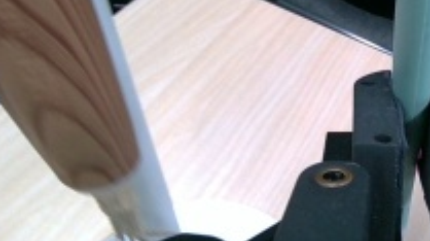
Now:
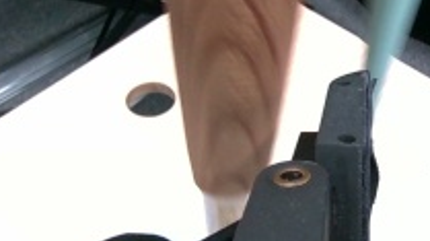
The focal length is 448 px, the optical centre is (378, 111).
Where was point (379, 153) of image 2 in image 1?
hidden
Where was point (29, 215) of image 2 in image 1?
out of view
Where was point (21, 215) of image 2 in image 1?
out of view
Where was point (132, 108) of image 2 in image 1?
hidden
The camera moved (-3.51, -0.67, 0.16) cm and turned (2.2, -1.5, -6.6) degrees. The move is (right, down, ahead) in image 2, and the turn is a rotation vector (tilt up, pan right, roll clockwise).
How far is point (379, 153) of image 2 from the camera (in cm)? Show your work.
In image 1: hidden, so can't triangulate
Depth by eye ≈ 52.0 cm
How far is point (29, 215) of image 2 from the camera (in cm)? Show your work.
In image 1: out of view, so can't triangulate
Depth by eye ≈ 38.2 cm
